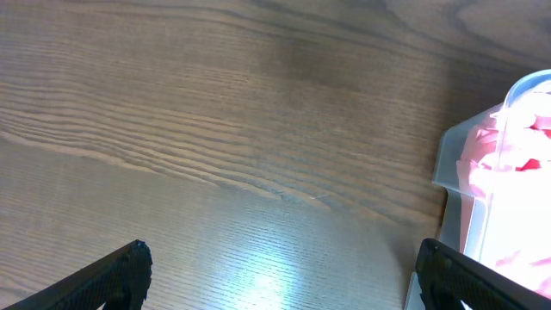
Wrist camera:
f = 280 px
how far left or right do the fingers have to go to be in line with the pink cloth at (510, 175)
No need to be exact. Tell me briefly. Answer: About 178 mm right, I think.
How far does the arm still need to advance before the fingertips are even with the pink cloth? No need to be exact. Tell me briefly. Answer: Around 112 mm to go.
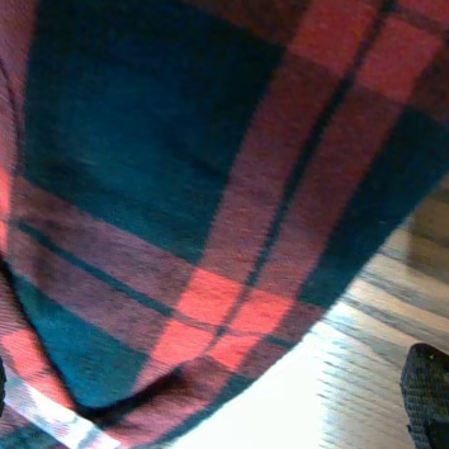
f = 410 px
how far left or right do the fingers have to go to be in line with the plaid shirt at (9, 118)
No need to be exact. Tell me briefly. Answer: About 58 mm left, I think.
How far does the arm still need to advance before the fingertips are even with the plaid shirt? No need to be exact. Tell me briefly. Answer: Around 62 mm to go.
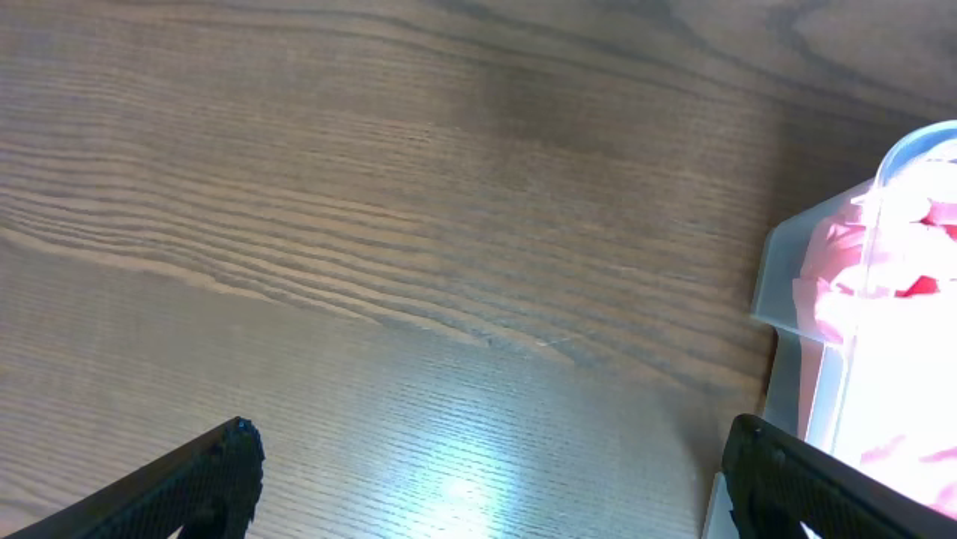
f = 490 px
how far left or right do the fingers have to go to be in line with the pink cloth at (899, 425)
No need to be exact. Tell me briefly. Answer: About 197 mm right, I think.
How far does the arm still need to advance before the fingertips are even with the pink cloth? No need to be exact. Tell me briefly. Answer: Around 101 mm to go.
